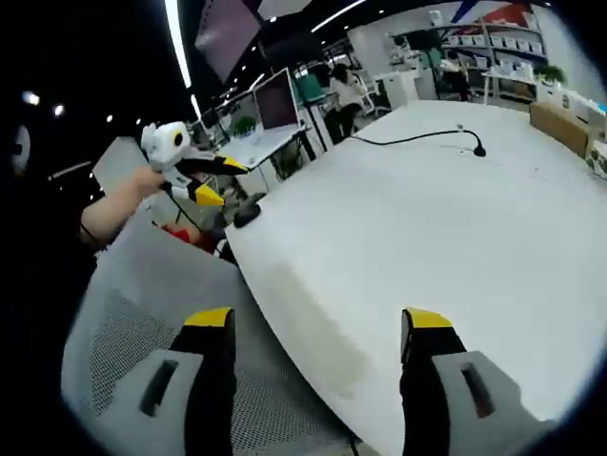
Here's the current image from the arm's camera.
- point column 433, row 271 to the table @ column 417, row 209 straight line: 14 centimetres
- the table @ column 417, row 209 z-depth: 33 centimetres
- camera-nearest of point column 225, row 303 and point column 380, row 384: Point column 380, row 384
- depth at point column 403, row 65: 274 centimetres
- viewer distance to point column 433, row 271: 24 centimetres
